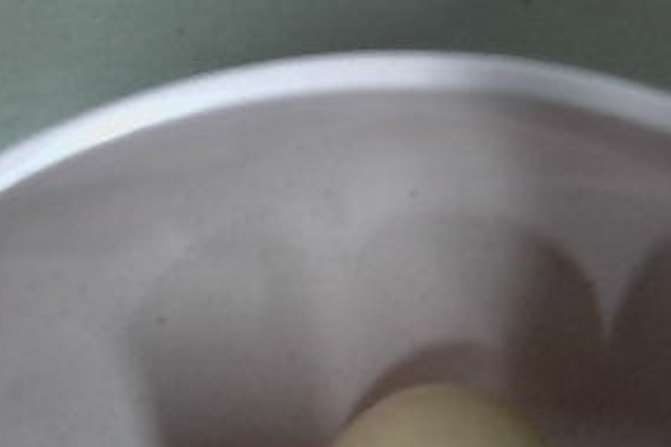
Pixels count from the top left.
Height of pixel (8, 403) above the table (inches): 0.9
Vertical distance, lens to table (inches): 6.5
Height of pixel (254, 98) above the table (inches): 1.1
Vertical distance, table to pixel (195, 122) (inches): 1.0
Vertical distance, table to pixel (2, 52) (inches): 0.0
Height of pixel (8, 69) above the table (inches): 0.0
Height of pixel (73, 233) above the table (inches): 0.9
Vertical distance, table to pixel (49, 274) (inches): 0.9
